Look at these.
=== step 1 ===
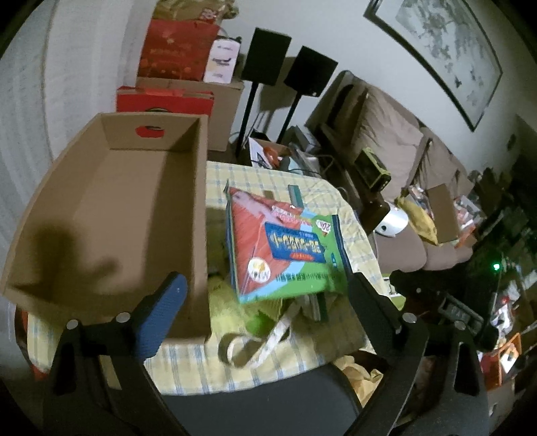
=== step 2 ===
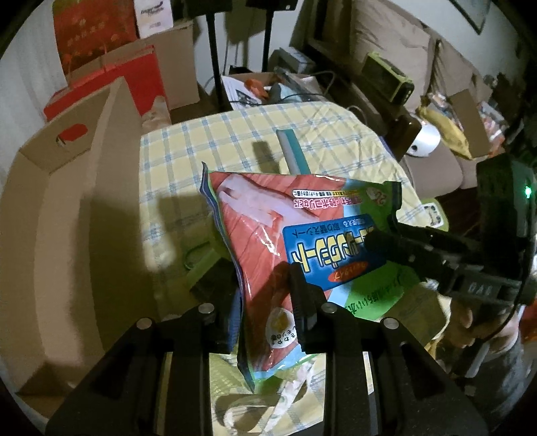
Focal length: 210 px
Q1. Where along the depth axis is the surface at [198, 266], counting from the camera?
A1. 0.155 metres

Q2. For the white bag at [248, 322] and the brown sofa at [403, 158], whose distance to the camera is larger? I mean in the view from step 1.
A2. The brown sofa

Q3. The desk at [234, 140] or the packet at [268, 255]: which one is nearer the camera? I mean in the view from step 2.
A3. The packet

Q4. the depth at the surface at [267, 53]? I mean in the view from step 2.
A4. 0.682 metres

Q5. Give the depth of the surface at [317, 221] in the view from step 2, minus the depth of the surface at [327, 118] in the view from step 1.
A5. -0.887 metres

